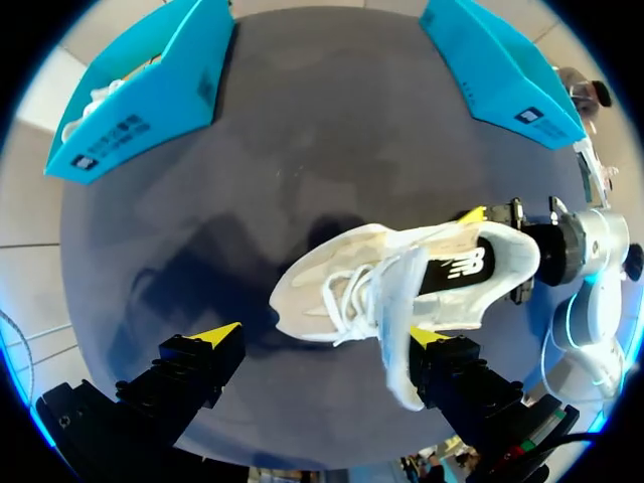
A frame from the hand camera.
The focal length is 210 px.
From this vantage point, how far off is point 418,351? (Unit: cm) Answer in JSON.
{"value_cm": 8.1}
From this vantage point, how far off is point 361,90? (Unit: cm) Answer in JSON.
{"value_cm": 23.7}
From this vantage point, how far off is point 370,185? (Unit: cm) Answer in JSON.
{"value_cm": 24.1}
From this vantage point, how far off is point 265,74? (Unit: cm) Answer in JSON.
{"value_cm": 23.3}
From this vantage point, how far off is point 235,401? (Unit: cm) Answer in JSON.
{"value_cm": 24.5}
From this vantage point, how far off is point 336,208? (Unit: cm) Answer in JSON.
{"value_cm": 24.1}
